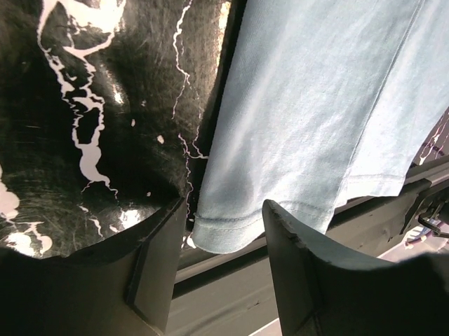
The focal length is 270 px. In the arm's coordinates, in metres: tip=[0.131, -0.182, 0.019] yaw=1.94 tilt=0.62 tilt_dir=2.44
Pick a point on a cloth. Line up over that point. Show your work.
Cloth: pixel (335, 94)
Where the gripper would land: (217, 200)
Gap right in the picture ≈ 0.085 m
Gap up in the picture ≈ 0.047 m
Picture right, in the arm's axes = (cos(yaw), sin(yaw)) = (cos(1.94), sin(1.94)) = (-0.361, 0.933)
Picture up, in the arm's axes = (-sin(yaw), cos(yaw)) = (-0.933, -0.361)
Move = gap right × picture right + gap up × picture up = 0.085 × (-0.361, 0.933) + 0.047 × (-0.933, -0.361) = (-0.075, 0.062) m
Target = tip + move = (0.131, -0.182) + (-0.075, 0.062) = (0.056, -0.120) m
Distance to move = √((-0.075)² + 0.062²) = 0.097 m
Already lined up (within 0.02 m)? 0.097 ≥ 0.02, so no
